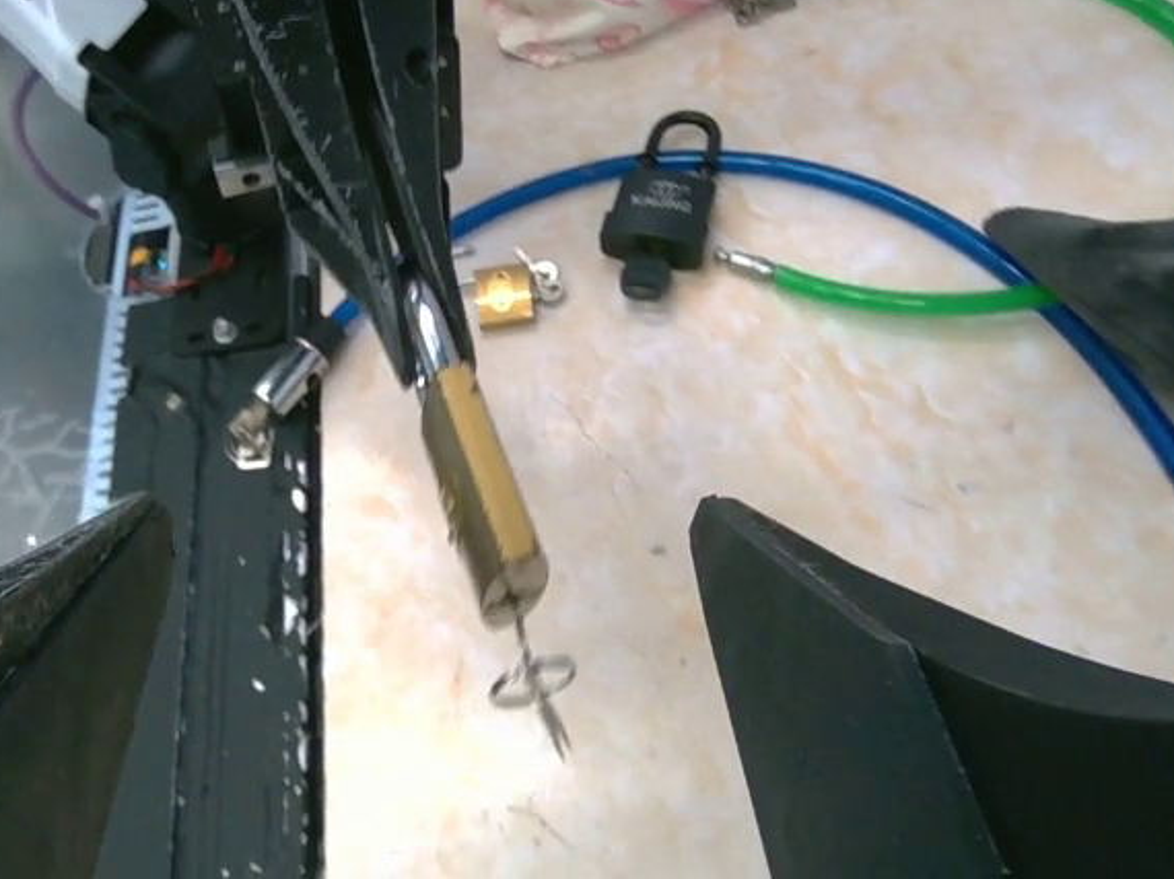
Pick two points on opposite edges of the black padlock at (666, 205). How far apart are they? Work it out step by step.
Actual size ≈ 5.1 cm
Endpoints: (616, 197), (709, 212)
Size in pixels = √((709 − 616)² + (212 − 197)²) = 94 px
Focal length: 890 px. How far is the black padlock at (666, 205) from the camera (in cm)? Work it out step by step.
Distance = focal length × actual size ÷ size in pixels = 890 × 5.1 ÷ 94 = 48.3 cm
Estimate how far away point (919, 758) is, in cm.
8.0
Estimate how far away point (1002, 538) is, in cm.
39.3
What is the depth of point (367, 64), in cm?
22.9
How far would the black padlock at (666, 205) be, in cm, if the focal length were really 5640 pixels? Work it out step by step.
Distance = focal length × actual size ÷ size in pixels = 5640 × 5.1 ÷ 94 = 306.0 cm
